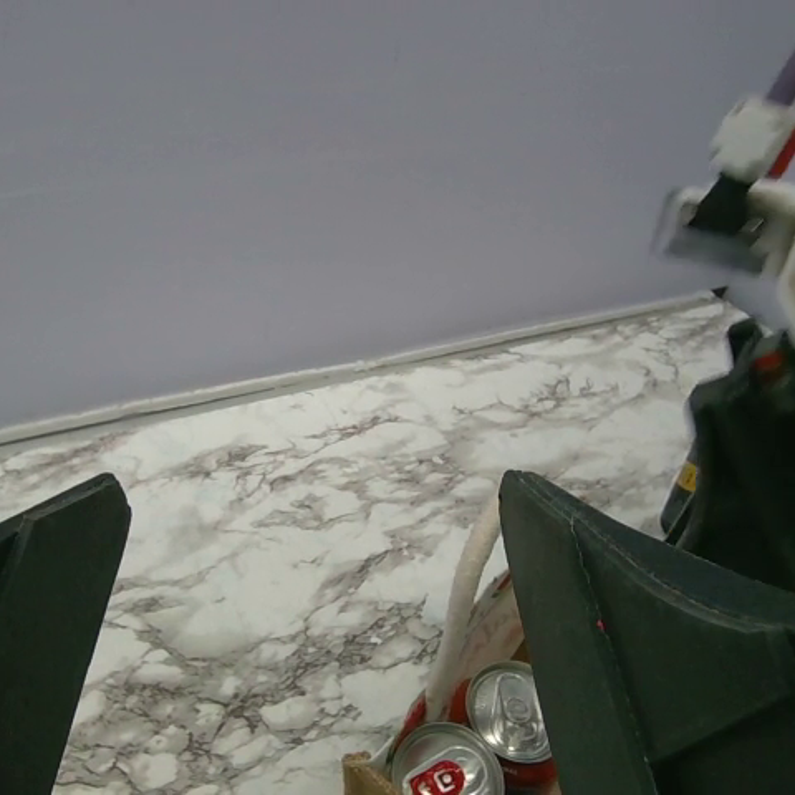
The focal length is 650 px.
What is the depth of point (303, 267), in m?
0.67
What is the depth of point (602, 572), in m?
0.09
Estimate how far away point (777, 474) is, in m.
0.20
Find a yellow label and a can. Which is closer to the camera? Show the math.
Yellow label: pixel (681, 479), depth ~ 54.1 cm
Can: pixel (443, 761), depth ~ 30.0 cm
Comparison: 30.0 < 54.1
Closer: can
